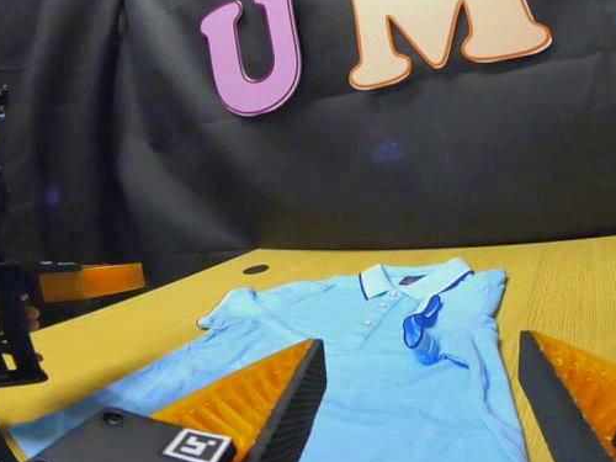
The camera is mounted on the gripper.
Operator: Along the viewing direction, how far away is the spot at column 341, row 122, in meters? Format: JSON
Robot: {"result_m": 0.688}
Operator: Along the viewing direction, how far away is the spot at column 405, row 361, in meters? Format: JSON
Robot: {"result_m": 0.350}
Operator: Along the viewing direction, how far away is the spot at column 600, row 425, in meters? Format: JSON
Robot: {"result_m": 0.069}
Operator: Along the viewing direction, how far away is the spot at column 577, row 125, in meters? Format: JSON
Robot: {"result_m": 0.469}
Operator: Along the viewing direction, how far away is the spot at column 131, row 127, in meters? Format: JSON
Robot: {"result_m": 0.965}
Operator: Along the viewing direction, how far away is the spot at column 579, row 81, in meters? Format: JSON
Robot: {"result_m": 0.442}
